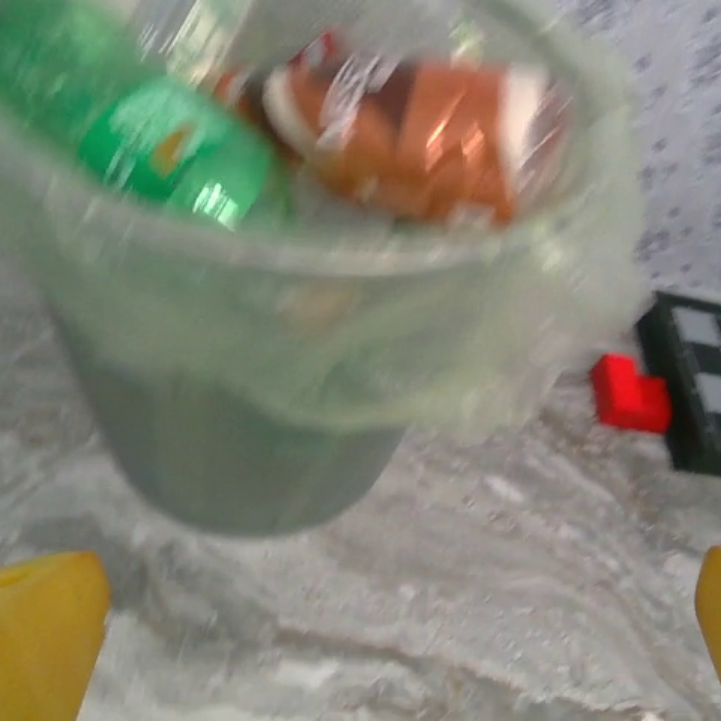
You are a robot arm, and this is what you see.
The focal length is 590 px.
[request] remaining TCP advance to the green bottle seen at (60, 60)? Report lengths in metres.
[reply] 0.142
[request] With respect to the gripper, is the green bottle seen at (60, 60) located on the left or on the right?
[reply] left
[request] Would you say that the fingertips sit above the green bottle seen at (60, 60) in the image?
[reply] no
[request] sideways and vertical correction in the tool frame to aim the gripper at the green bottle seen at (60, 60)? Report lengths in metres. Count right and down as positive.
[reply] -0.110, -0.078
